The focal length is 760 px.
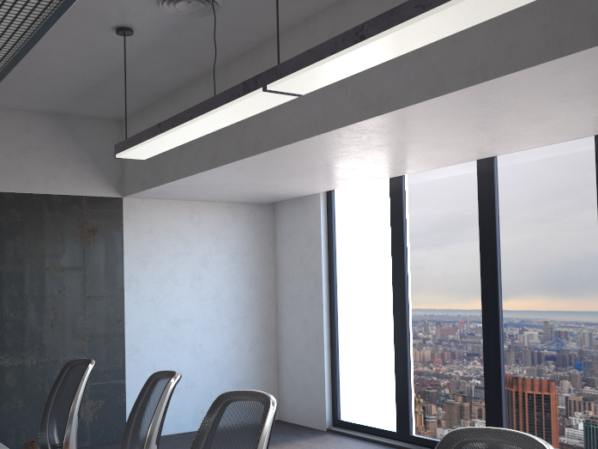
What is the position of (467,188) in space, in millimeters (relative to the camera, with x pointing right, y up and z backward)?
(1455, 311, -6588)

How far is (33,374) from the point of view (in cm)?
740

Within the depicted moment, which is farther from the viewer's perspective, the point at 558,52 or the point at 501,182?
the point at 501,182

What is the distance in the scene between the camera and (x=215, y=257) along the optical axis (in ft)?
28.2

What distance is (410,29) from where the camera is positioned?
2778mm

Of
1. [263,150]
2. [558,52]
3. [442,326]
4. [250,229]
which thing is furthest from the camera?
[250,229]

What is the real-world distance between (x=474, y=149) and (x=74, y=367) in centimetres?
328

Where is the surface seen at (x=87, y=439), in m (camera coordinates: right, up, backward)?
(-2.14, -2.17, -7.62)

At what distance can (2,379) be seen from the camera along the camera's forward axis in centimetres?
724

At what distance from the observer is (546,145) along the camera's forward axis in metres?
5.90

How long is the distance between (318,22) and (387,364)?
11.9 ft

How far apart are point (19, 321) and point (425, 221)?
402 centimetres

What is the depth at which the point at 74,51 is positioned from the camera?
5.80 meters

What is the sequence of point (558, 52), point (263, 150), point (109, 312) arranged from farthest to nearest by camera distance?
1. point (109, 312)
2. point (263, 150)
3. point (558, 52)

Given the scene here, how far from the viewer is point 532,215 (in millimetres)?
5993

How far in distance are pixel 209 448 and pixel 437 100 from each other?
2.38 meters

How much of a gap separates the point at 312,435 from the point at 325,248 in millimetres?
1988

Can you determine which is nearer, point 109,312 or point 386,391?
point 386,391

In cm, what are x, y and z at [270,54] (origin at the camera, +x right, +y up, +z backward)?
(-21, 123, -560)

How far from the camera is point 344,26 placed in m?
4.85

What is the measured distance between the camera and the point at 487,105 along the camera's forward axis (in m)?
4.34

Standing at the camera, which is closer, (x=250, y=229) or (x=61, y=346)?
(x=61, y=346)

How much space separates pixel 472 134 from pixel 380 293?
8.93 ft
